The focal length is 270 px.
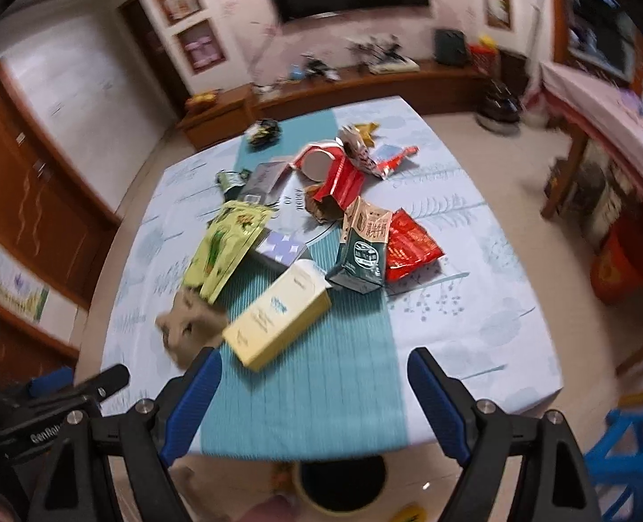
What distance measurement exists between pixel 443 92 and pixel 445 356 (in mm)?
1941

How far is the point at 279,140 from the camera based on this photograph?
54.8cm

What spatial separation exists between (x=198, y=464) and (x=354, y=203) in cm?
109.0

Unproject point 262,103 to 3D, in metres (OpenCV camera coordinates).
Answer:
(-0.378, -1.035, 1.531)

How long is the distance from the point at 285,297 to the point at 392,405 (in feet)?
0.506

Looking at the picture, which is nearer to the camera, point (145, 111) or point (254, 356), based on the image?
point (254, 356)

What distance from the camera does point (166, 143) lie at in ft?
8.706

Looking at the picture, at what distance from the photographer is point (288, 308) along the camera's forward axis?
0.880 ft

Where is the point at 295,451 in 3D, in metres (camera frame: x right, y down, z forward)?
(-0.024, 0.189, 0.221)

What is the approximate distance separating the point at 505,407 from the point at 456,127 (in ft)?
6.149

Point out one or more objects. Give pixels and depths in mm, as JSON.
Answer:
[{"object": "wooden sideboard", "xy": [358, 84], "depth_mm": 1464}, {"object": "dark green carton", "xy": [365, 248], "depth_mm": 291}, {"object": "brown pulp cup carrier", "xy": [190, 324], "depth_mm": 290}, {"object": "yellow-green pouch", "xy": [224, 246], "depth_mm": 321}, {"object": "cream box", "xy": [279, 312], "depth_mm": 267}, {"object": "black bin", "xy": [339, 481], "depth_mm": 610}]

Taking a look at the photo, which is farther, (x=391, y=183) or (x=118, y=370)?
(x=391, y=183)

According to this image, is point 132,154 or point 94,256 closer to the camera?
point 94,256

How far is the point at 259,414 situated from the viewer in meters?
0.250

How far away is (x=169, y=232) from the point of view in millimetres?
463

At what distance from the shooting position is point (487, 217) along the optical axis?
0.320 m

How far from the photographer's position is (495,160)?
4.276 ft

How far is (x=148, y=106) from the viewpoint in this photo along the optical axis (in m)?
2.371
